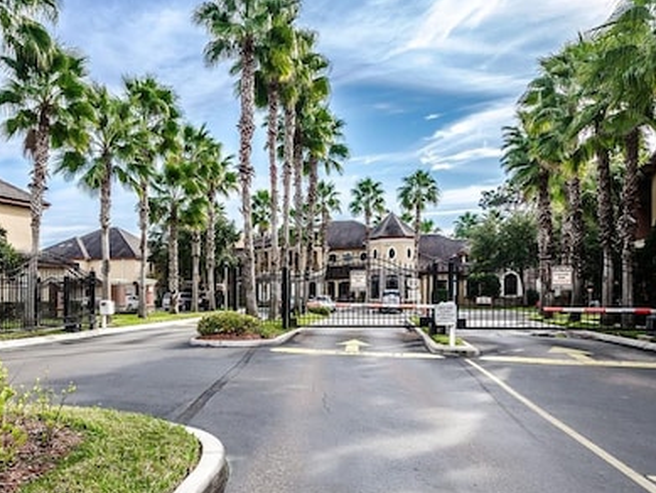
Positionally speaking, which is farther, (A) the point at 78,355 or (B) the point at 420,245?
(B) the point at 420,245

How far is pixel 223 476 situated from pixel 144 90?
25040 millimetres

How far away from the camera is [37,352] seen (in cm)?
1290

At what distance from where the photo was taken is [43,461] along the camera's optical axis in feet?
13.4

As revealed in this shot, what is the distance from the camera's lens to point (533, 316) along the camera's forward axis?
1227 inches

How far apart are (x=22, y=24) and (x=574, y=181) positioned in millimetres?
23611

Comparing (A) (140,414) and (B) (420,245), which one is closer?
(A) (140,414)

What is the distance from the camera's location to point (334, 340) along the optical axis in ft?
55.3

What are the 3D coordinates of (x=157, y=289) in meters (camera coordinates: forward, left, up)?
(51.53, 17.29, -4.37)

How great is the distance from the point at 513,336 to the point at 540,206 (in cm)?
1241

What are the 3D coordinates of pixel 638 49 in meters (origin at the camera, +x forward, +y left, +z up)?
(15.88, -8.29, 5.31)

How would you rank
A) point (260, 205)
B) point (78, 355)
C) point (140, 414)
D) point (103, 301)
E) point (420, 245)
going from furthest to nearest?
point (420, 245), point (260, 205), point (103, 301), point (78, 355), point (140, 414)

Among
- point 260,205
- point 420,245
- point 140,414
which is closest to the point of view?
point 140,414

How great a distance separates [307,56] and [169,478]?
2098cm

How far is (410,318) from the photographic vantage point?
25.4m

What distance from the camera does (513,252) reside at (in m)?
42.6

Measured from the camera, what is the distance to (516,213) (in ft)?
146

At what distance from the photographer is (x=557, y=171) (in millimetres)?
27701

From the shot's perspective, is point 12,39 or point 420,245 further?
point 420,245

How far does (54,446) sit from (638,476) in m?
5.24

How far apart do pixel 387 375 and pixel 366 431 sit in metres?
3.90

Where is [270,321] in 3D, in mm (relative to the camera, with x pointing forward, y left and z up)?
(20039, 2246, -2886)

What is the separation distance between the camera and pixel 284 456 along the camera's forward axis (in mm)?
5181
